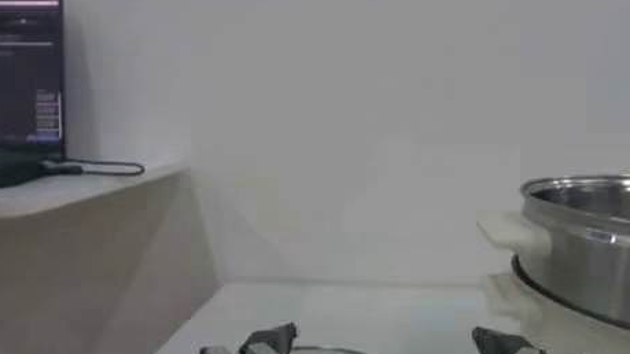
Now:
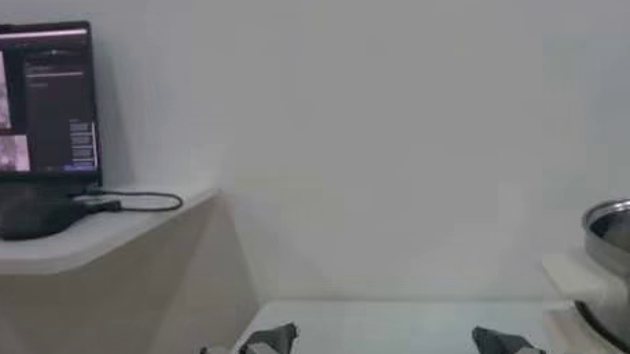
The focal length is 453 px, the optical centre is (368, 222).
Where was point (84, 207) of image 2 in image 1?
[43, 168]
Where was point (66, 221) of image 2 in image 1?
[23, 178]
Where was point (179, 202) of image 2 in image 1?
[142, 169]
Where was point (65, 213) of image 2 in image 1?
[22, 170]
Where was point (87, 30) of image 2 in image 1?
[59, 2]
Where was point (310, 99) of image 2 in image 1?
[278, 82]
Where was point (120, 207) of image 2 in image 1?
[80, 171]
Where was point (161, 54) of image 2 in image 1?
[133, 31]
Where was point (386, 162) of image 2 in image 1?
[349, 147]
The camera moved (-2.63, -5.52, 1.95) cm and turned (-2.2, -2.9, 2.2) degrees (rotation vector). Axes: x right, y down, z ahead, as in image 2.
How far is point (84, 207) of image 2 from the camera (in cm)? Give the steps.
Same point in image 1: (43, 168)
Lens distortion: small
With the camera's turn undone = (43, 168) rotated by (2.2, 2.9, -2.2) degrees = (73, 164)
Disparity in y = 164 - 207 = -43 px
Pixels from centre = 164 - 222 = -58 px
Depth = (focal length * move down - pixels from centre * move ahead) / disparity = (453 * (-5.52) - (-58) * 1.95) / (-43) = (-2500.56 - (-113.1)) / (-43) = -2387.46 / (-43) = 55.5 cm
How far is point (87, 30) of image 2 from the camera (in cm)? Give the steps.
Same point in image 1: (59, 2)
Lens distortion: small
With the camera's turn undone = (59, 2) rotated by (2.2, 2.9, -2.2) degrees = (78, -1)
Disparity in y = -1 - 30 = -31 px
Pixels from centre = -1 - 222 = -223 px
Depth = (focal length * move down - pixels from centre * move ahead) / disparity = (453 * (-5.52) - (-223) * 1.95) / (-31) = (-2500.56 - (-434.85)) / (-31) = -2065.71 / (-31) = 66.6 cm
